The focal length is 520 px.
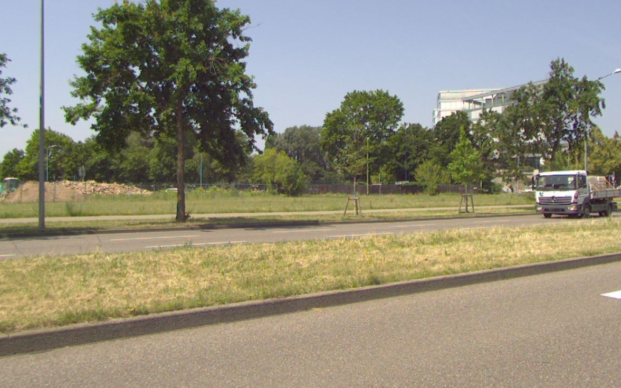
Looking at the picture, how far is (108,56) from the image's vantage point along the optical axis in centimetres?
2014

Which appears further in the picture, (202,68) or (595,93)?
(595,93)

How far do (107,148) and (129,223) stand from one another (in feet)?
14.2

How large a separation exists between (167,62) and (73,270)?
44.1 feet

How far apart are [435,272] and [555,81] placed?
36.2m

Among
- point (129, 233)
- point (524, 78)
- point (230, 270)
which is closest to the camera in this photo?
point (230, 270)

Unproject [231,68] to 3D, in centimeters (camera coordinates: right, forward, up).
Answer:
(-311, 2001, 471)

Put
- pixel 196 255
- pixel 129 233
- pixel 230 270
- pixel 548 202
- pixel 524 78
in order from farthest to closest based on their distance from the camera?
pixel 524 78 → pixel 548 202 → pixel 129 233 → pixel 196 255 → pixel 230 270

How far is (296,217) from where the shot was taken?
23.6 metres

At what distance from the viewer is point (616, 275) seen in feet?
28.6

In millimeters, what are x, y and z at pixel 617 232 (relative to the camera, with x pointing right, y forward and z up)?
(7771, 13848, -915)

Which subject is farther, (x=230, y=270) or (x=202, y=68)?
(x=202, y=68)

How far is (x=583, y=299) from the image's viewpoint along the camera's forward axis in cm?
704

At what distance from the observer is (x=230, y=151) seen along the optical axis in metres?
23.3

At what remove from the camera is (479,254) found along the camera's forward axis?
9.10 meters

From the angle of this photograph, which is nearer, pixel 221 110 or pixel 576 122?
pixel 221 110

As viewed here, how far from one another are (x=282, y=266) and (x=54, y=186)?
50.7 meters

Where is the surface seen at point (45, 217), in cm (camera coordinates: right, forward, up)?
(-1116, 2116, -97)

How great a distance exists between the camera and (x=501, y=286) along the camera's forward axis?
7617mm

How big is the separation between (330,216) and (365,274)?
17894 millimetres

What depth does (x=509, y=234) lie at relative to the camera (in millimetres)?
12488

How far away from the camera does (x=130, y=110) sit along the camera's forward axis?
21.7 meters

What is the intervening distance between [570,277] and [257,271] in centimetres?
493
